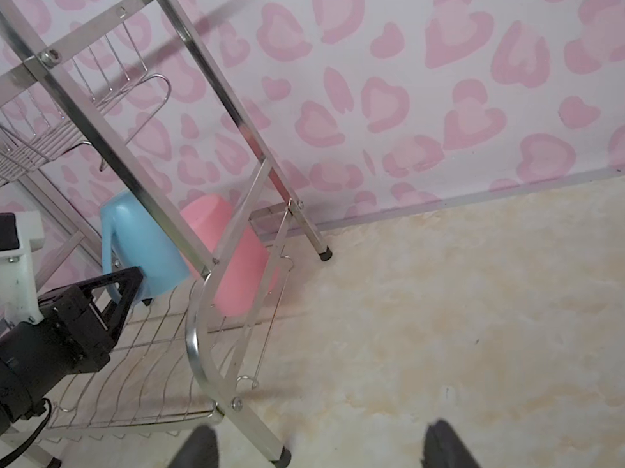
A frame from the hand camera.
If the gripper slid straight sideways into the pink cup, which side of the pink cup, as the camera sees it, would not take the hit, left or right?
left
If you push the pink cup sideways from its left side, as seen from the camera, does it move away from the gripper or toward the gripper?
toward the gripper
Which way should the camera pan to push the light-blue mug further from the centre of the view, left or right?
right
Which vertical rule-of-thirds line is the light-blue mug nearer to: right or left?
left
